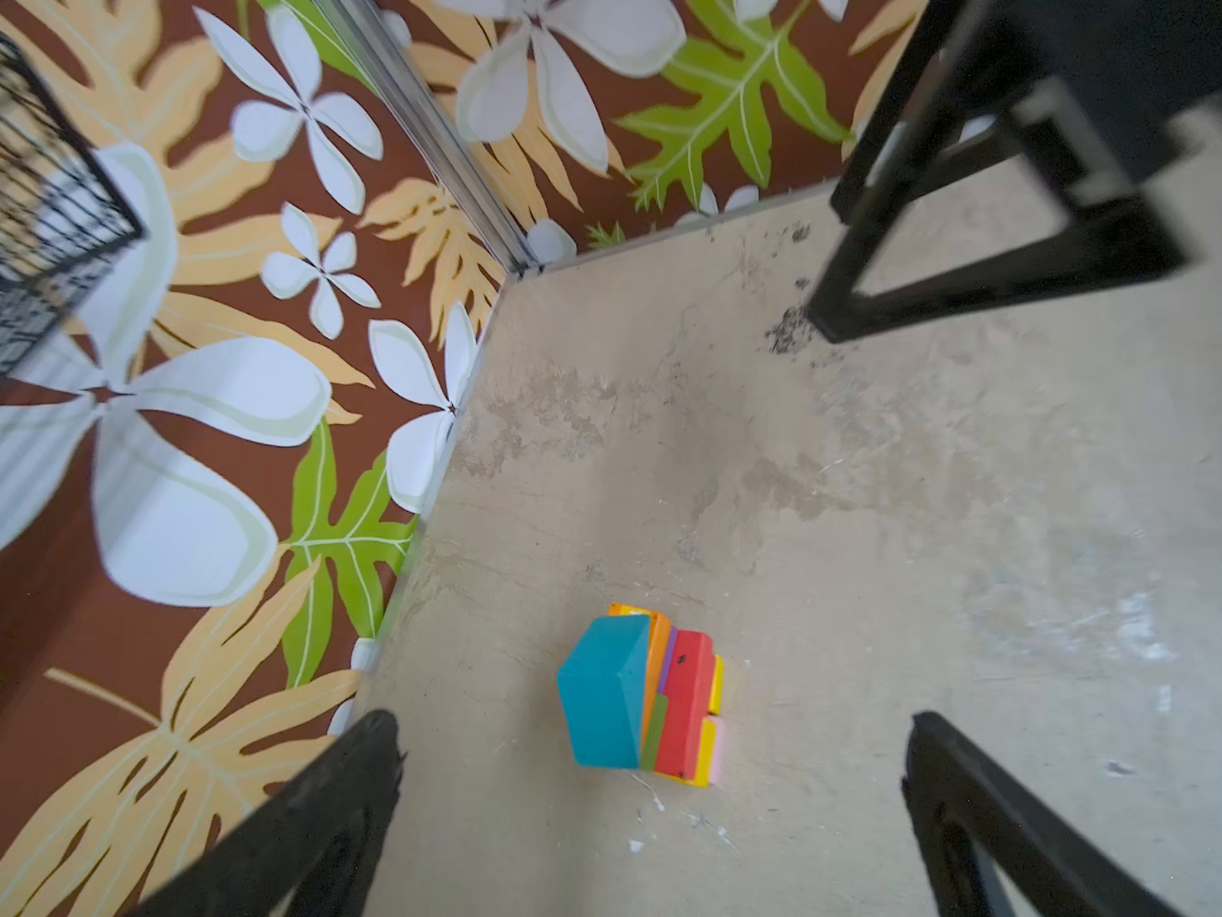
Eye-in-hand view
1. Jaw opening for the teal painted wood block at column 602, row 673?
0.036 m
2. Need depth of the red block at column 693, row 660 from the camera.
0.252 m
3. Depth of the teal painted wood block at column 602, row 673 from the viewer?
0.209 m
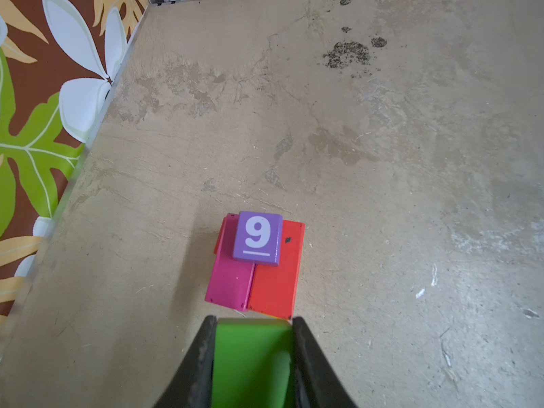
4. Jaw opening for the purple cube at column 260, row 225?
0.029 m
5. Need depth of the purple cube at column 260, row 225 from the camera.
0.149 m
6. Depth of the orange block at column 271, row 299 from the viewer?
0.146 m
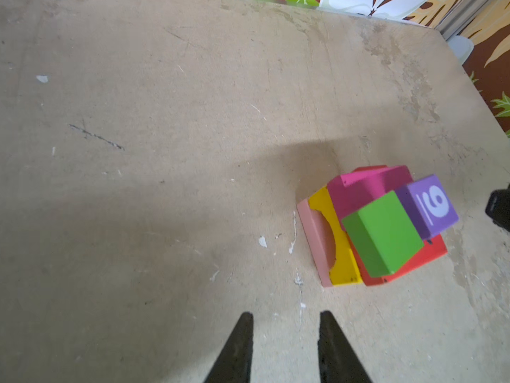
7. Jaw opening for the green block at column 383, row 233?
0.032 m
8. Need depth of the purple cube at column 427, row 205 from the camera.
0.131 m
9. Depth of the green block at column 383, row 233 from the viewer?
0.113 m
